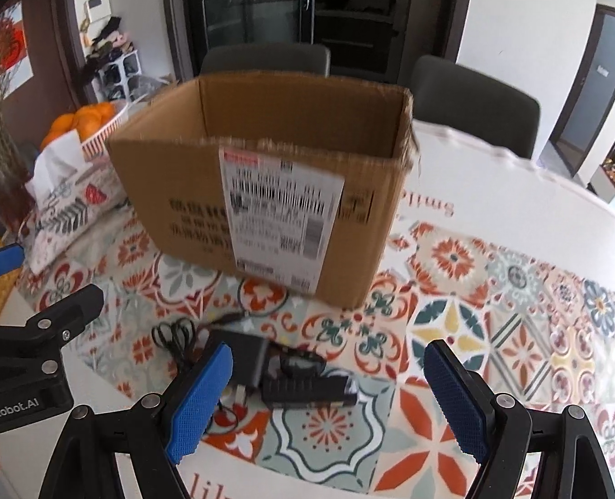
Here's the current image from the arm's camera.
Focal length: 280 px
Estimate how far from the lens the spot at (x=361, y=471) is. Use a full sentence.
The spot at (x=361, y=471) sits 162 millimetres from the camera.

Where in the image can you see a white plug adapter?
I'd need a view that shows the white plug adapter, and this one doesn't.

Please tell me the depth of the black power adapter as seen from the camera. Use a full sentence.
The distance from the camera to the black power adapter is 196 millimetres.

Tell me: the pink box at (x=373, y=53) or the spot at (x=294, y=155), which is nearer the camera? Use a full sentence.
No pink box in view, so I can't say.

